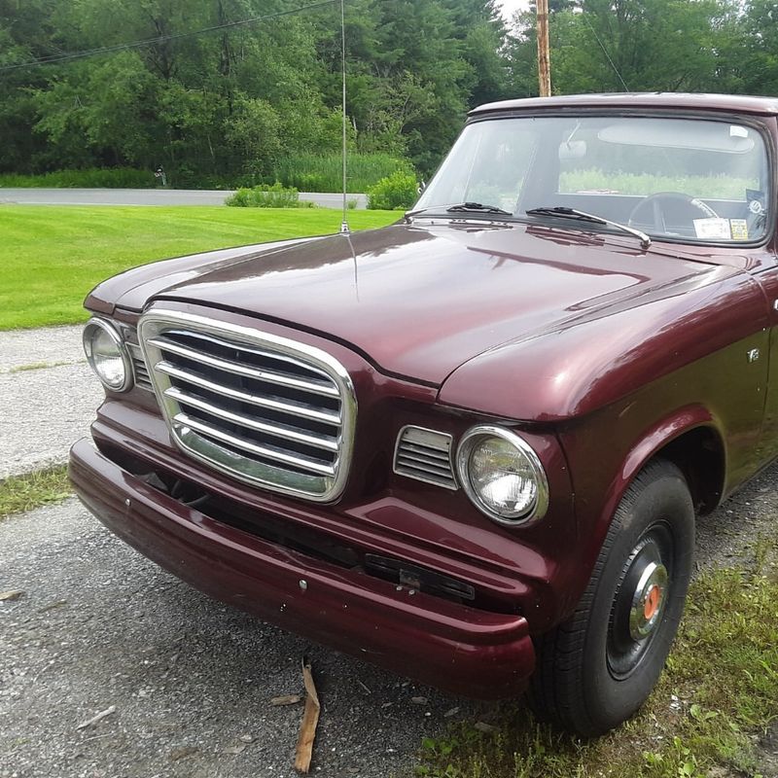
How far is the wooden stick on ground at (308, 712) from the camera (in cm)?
243.2
